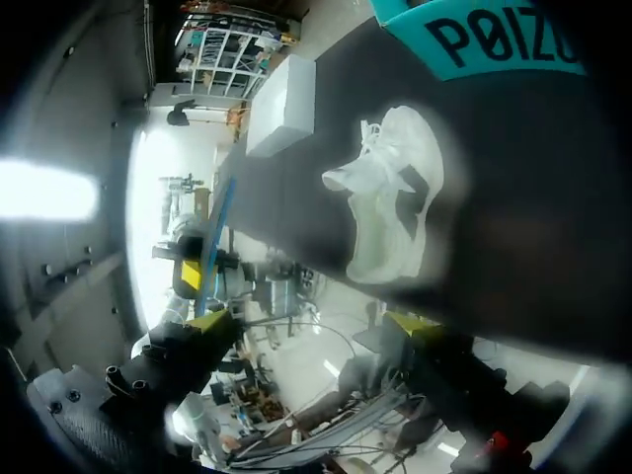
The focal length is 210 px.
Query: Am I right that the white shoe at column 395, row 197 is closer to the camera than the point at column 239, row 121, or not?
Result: yes
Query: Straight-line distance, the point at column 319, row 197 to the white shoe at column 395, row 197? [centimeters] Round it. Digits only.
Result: 31
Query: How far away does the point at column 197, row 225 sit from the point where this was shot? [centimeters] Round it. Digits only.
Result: 37
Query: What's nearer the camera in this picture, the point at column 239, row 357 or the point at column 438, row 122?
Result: point at column 438, row 122
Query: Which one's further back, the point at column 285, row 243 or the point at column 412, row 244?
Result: point at column 285, row 243
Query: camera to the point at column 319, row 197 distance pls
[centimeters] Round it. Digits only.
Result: 54
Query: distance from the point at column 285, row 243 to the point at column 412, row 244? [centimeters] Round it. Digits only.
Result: 51
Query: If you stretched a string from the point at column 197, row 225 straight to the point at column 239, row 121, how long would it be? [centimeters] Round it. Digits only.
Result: 511
